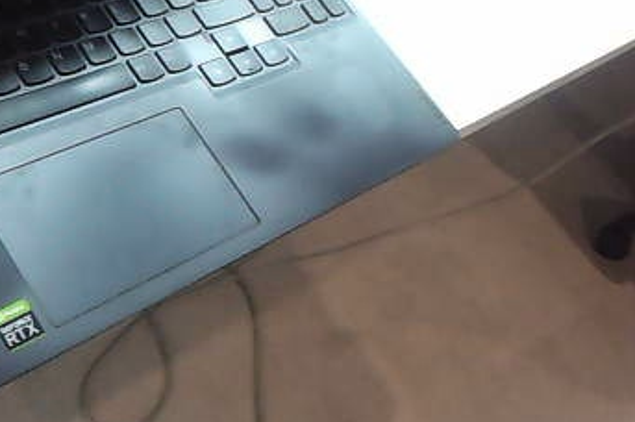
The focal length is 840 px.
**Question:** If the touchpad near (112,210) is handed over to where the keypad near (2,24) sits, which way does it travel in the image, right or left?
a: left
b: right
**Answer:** a

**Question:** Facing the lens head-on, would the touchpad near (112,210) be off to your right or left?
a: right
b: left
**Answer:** a

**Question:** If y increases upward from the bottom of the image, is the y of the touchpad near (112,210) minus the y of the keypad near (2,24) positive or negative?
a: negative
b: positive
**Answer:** a

